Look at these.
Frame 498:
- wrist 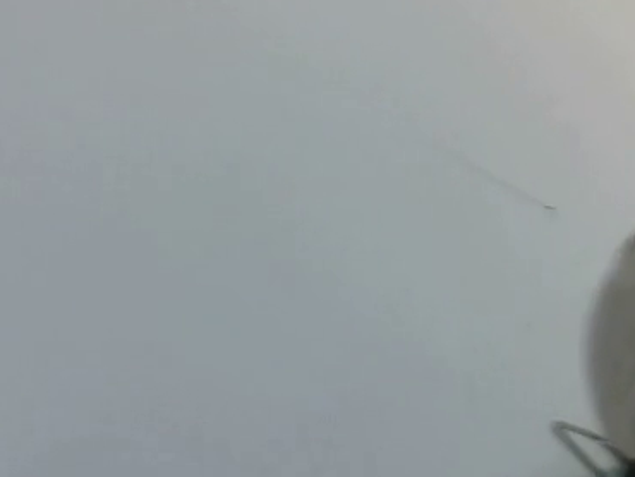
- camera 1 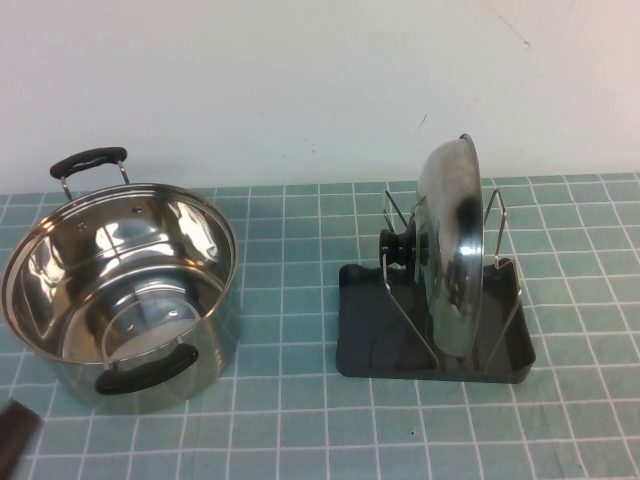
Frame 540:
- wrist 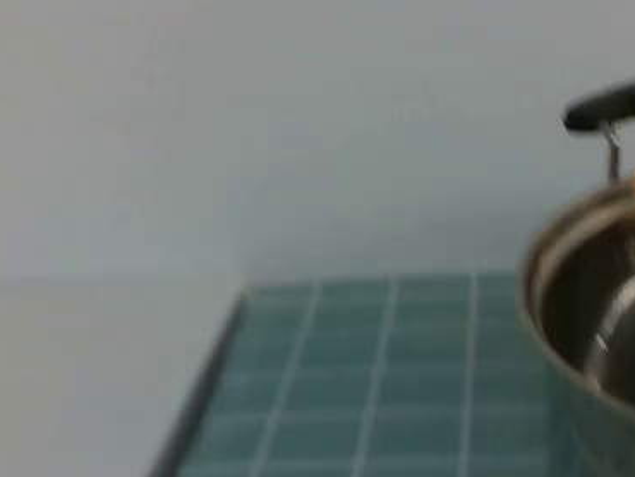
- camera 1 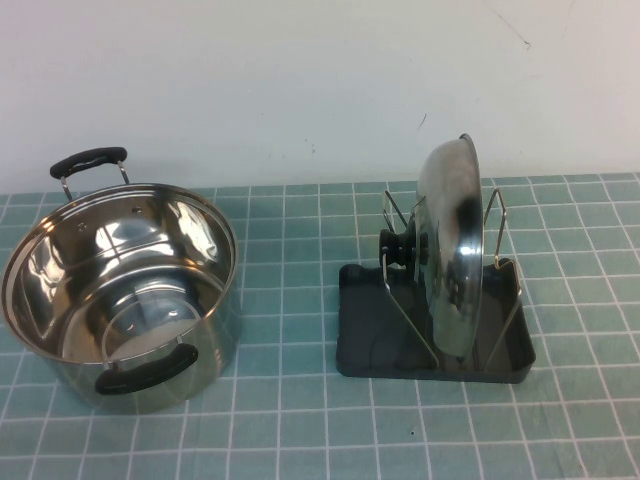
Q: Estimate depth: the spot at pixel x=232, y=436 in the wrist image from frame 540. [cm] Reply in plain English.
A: Depth: 55 cm.
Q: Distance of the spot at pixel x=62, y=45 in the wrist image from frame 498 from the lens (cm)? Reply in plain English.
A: It's 60 cm away.
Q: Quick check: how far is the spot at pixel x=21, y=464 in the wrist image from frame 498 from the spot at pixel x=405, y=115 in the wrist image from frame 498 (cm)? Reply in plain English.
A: Around 33 cm, point to point.
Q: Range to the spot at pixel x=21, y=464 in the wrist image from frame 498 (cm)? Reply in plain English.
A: Approximately 62 cm.
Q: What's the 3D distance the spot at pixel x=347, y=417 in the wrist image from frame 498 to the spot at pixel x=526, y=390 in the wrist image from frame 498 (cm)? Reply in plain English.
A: Roughly 15 cm in a straight line.
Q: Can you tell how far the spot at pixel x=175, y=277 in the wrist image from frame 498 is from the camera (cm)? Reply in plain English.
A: 65 cm or so.
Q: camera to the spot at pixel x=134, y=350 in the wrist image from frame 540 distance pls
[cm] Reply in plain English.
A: The spot at pixel x=134, y=350 in the wrist image from frame 540 sits about 65 cm away.
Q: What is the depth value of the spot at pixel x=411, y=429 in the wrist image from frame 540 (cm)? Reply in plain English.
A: 53 cm from the camera.
